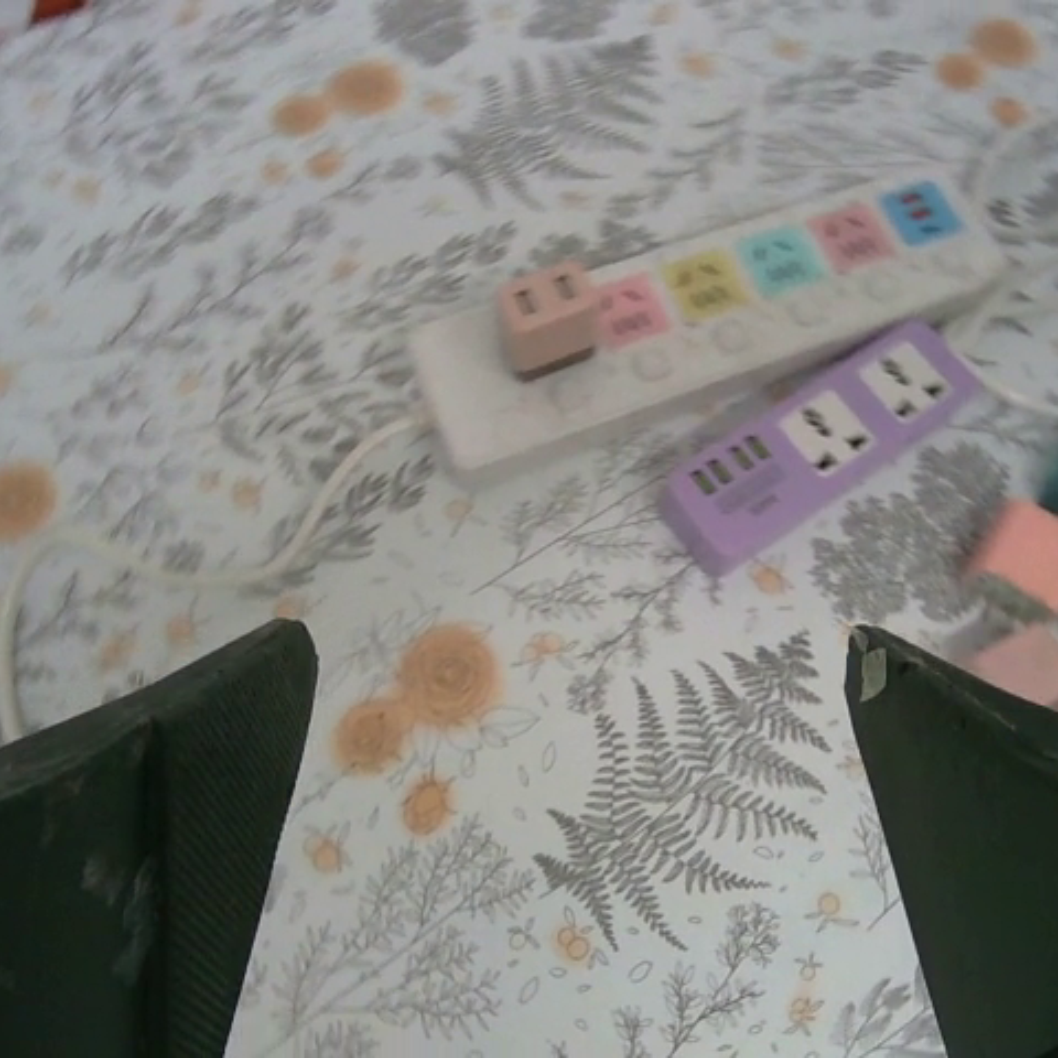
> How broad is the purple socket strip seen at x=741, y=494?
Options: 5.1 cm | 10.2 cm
5.1 cm
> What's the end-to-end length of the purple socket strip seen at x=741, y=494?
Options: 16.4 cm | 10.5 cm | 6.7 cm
16.4 cm
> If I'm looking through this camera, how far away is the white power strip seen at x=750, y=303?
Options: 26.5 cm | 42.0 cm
42.0 cm
